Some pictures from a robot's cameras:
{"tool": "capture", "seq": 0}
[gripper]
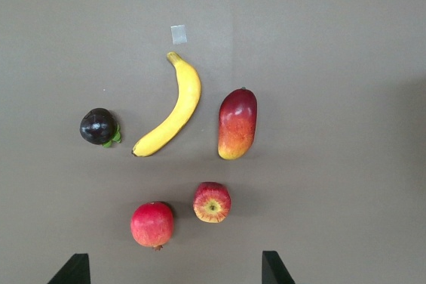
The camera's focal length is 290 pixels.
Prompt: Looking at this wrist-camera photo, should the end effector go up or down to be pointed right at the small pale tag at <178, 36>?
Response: up

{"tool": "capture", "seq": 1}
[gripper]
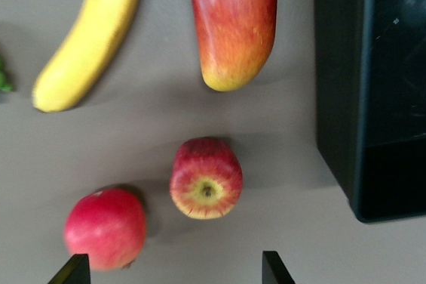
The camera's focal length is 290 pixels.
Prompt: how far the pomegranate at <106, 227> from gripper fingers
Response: 12.6cm

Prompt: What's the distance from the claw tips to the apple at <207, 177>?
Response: 9.3cm

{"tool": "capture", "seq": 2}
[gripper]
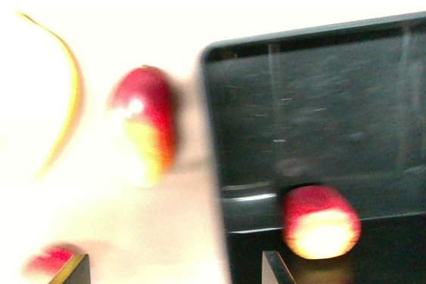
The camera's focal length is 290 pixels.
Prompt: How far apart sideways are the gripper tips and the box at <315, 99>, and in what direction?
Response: 13.4cm right

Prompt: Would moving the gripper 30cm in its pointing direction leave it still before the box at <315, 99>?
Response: no

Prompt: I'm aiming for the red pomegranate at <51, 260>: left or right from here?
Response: left

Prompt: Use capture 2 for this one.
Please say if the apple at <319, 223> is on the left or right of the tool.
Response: right

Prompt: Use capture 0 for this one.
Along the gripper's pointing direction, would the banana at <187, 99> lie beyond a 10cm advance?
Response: yes

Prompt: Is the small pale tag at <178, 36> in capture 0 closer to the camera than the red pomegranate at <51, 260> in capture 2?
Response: no

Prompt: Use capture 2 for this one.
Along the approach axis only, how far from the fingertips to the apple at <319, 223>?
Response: 12.2cm

